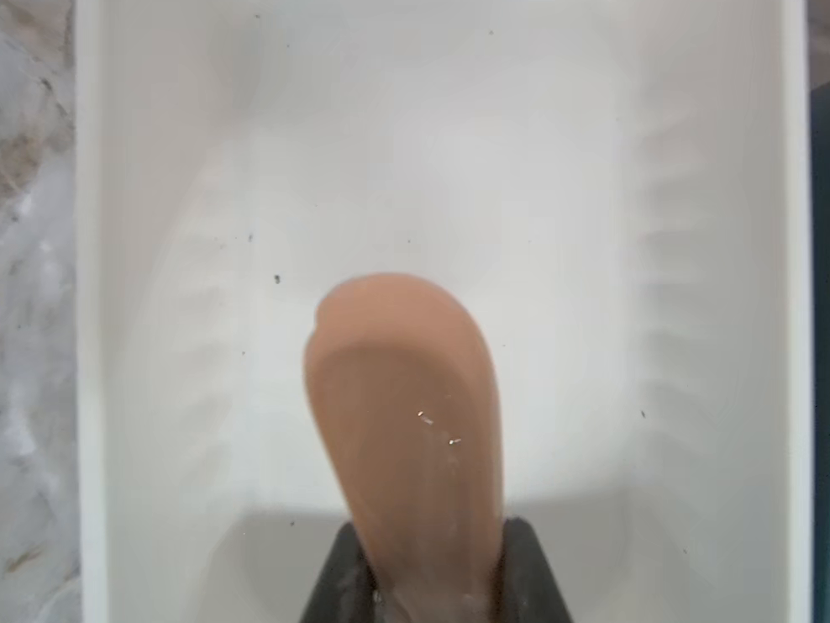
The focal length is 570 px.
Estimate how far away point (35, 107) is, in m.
0.185
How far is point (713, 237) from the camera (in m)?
0.153
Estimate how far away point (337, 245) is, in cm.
18.3
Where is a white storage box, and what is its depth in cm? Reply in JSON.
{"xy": [444, 8], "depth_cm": 18.4}
